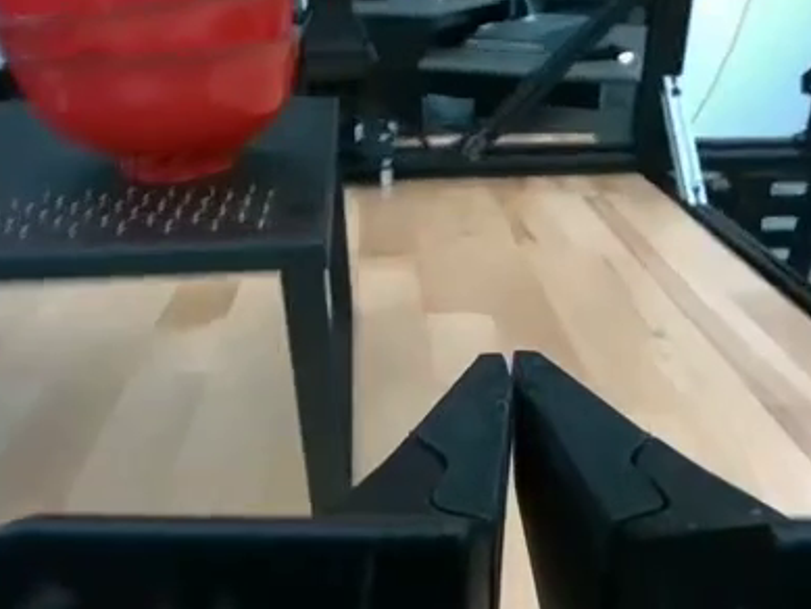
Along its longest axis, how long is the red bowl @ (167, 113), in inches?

3.4 in

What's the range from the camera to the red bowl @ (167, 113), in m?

0.250 m

